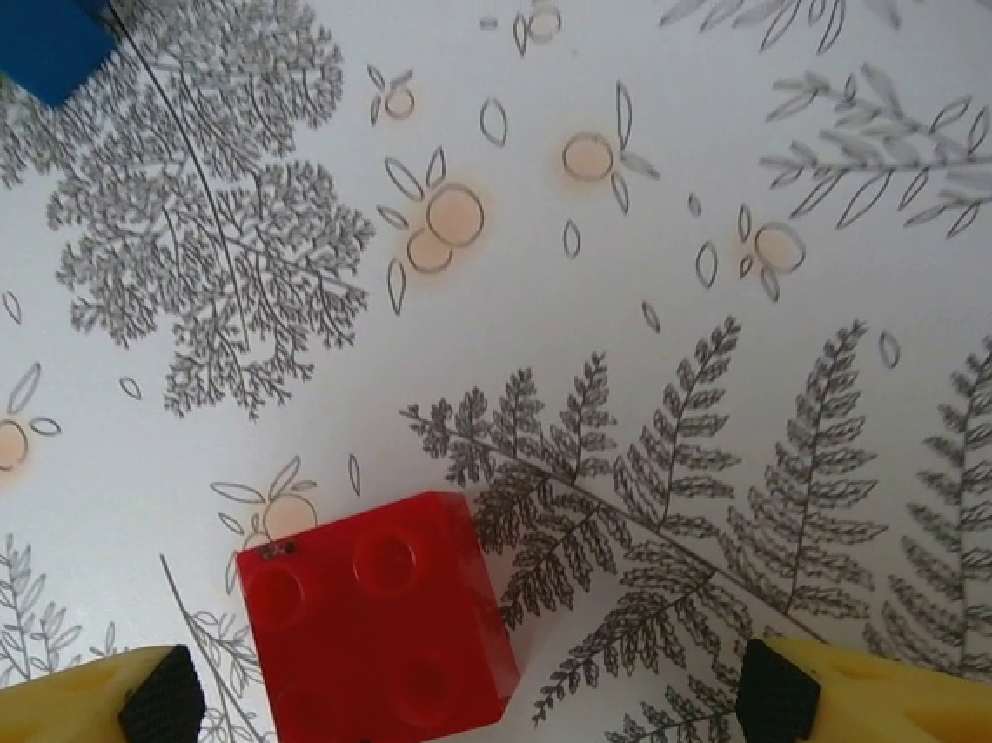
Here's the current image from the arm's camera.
Direction to move the gripper sideways, away from the blue brick seen at (14,39): right.
With respect to the red square brick seen at (375,627), the fingertips show up on the right side of the frame.
In image terms, the vertical direction the blue brick seen at (14,39) must move to reach the red square brick seen at (375,627) is down.
